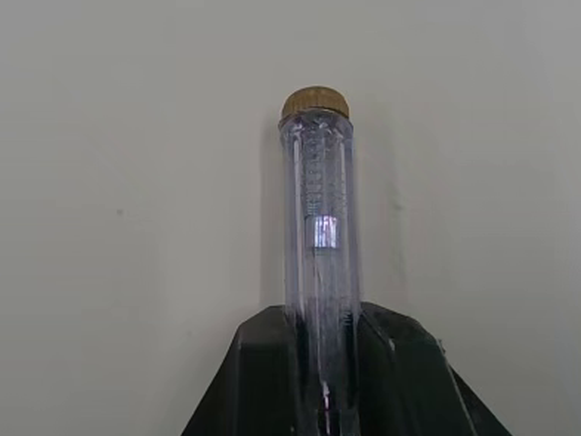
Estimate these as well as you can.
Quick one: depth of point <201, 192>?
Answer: 4.3 in
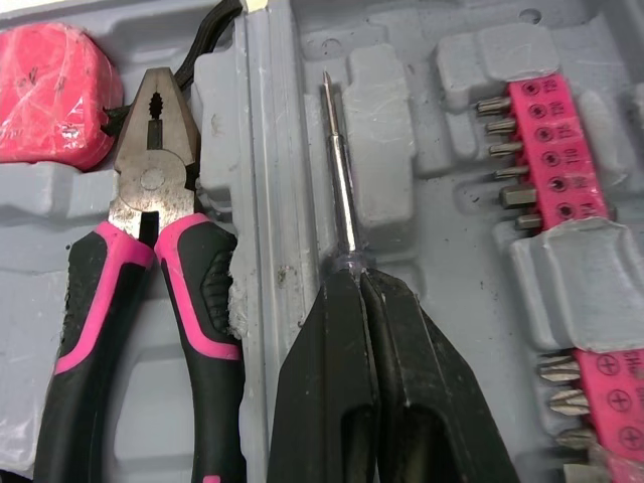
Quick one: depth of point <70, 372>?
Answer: 4.1 in
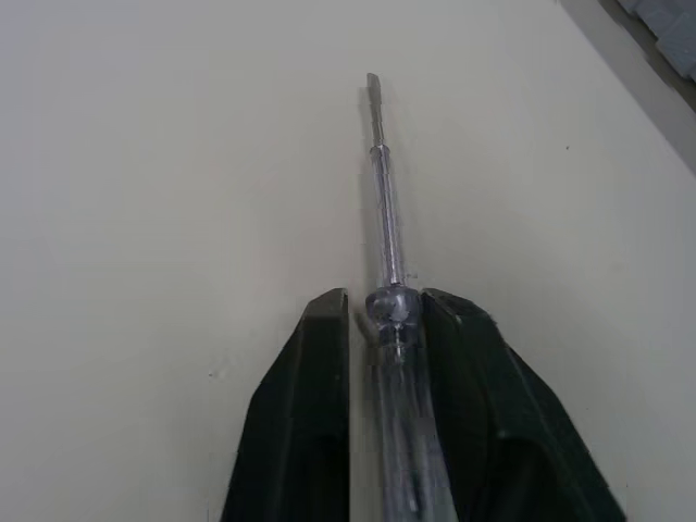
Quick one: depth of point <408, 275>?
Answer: 4.0 in
